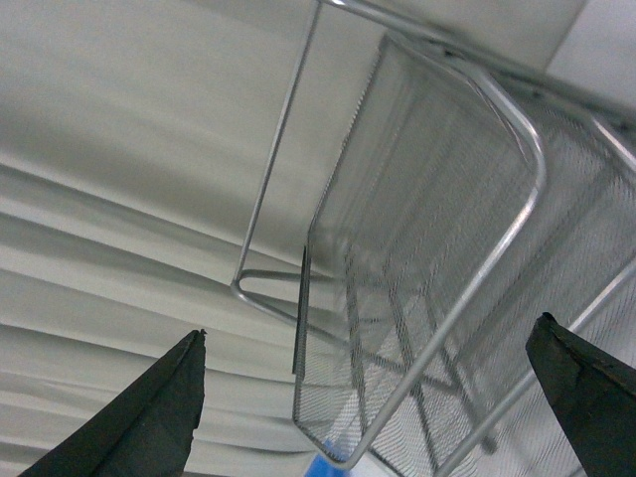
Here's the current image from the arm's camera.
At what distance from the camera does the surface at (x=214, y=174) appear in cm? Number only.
46.9
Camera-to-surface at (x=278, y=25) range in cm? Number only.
37.9
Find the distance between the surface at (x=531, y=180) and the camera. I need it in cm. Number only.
15.4
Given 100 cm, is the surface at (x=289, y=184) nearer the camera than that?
Yes.
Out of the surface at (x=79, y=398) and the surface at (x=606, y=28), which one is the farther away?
surface at (x=79, y=398)
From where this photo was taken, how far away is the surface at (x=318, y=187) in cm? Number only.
48.3
